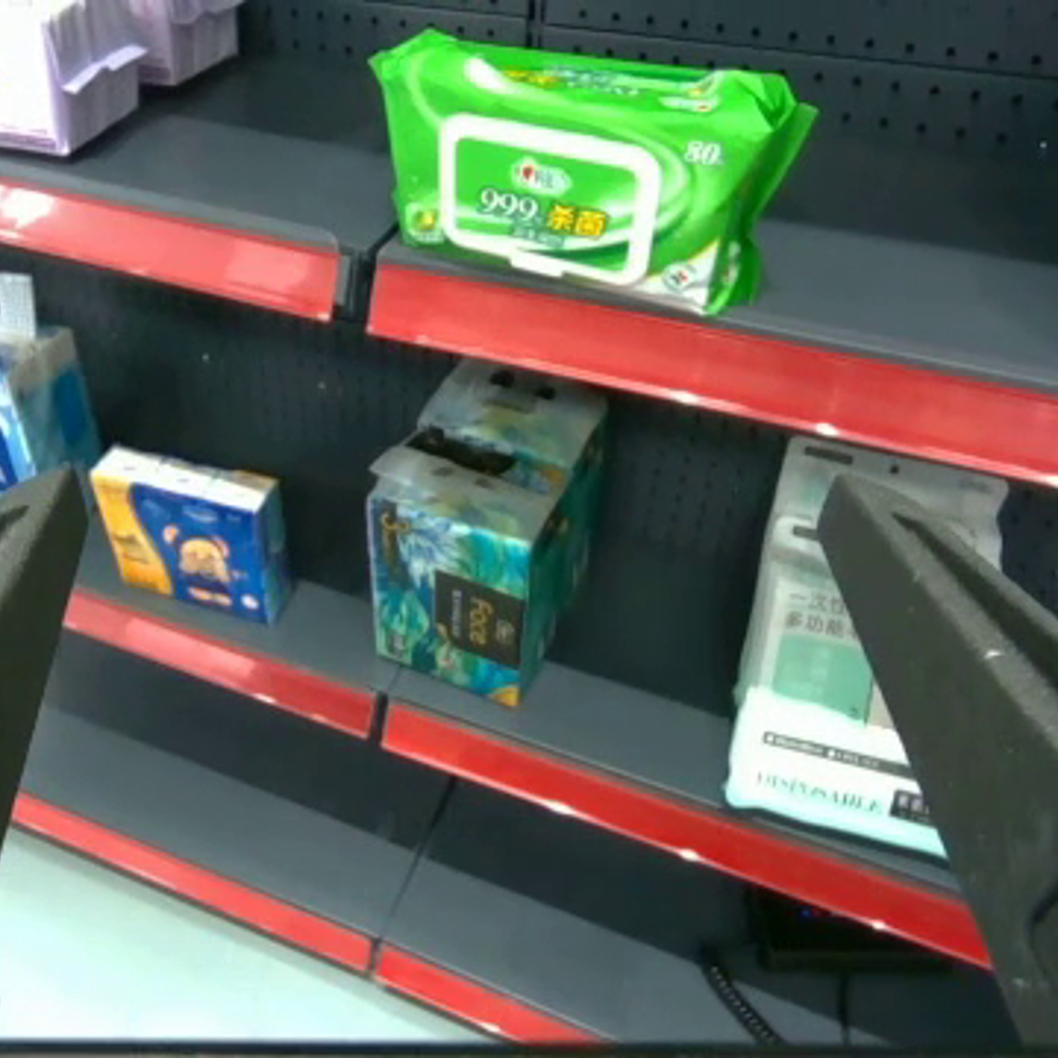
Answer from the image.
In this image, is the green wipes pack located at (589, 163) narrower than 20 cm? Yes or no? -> yes
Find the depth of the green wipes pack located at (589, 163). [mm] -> about 454 mm
